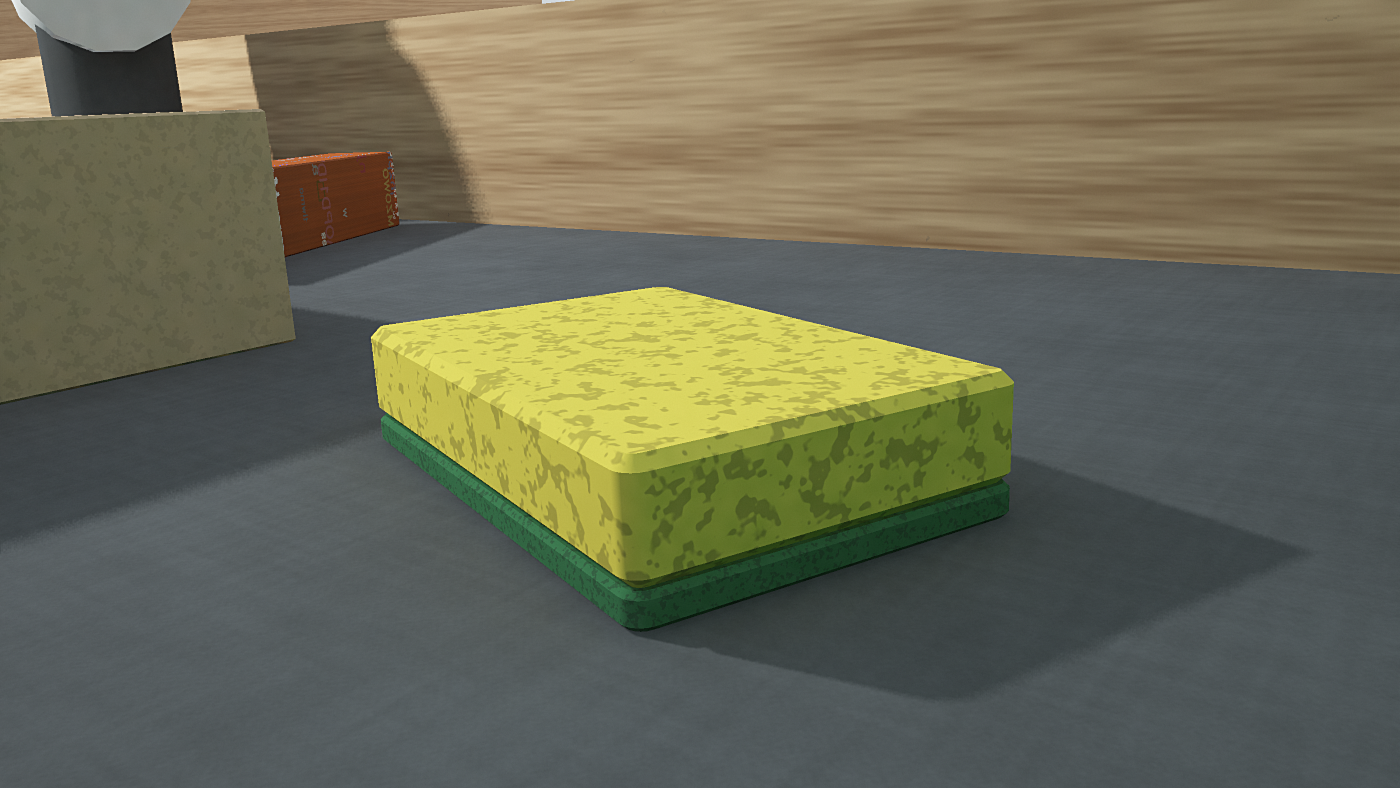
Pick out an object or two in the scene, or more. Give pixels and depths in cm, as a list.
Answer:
- sponge (693, 442): 14.9 cm

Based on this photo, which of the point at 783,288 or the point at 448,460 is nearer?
the point at 448,460

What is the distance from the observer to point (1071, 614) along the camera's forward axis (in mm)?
151

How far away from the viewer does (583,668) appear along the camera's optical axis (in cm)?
14.2

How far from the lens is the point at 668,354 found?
0.199 m

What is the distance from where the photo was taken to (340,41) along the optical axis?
732 millimetres

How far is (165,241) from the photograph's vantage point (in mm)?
309

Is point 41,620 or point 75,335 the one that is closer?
point 41,620

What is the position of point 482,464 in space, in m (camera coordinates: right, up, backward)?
(-0.037, -0.012, -0.187)

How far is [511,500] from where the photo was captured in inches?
7.01

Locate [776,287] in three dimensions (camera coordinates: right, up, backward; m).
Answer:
(0.028, 0.039, -0.408)

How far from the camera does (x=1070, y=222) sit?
0.478 meters

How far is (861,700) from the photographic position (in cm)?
13.2

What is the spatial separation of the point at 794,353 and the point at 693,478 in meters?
0.054

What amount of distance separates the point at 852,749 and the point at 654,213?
510mm

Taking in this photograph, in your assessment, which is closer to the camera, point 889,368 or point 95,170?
point 889,368

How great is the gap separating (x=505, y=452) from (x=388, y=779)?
6.5 cm

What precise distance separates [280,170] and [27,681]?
430 millimetres
